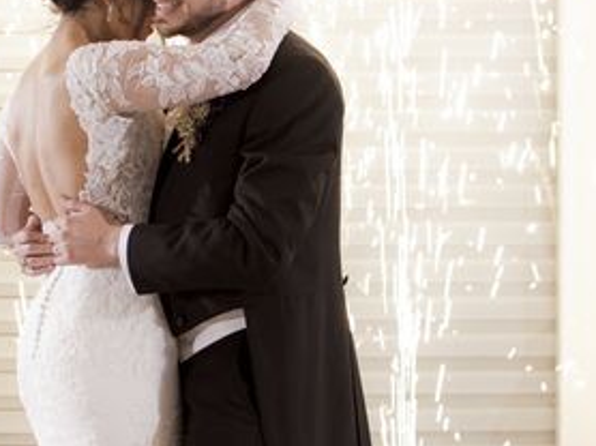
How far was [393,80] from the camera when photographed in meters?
5.38

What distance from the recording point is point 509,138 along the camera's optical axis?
5.40m

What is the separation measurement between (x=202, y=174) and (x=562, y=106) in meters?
3.01

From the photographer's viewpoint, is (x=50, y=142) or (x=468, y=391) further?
(x=468, y=391)

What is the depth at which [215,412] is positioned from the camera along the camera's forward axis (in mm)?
2493

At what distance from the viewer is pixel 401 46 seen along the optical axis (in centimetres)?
539

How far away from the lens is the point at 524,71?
17.7ft

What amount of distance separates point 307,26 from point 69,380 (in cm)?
291

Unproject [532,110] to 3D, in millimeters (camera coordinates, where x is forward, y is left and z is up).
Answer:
(5394, -688, 330)

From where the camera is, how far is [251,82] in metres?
2.44

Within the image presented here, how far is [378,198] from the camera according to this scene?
539cm

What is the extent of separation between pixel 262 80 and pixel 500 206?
119 inches

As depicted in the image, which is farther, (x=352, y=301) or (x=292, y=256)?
(x=352, y=301)

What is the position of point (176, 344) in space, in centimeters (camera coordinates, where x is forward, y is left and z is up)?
(259, 17, -17)

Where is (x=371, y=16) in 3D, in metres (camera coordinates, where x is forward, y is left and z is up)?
(5.38, -0.22, 0.61)

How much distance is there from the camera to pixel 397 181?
5.37 m

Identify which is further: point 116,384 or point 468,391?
point 468,391

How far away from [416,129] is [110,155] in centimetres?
292

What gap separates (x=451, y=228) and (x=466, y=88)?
1.35 feet

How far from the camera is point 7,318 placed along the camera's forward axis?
17.4 feet

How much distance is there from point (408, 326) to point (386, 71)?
2.47ft
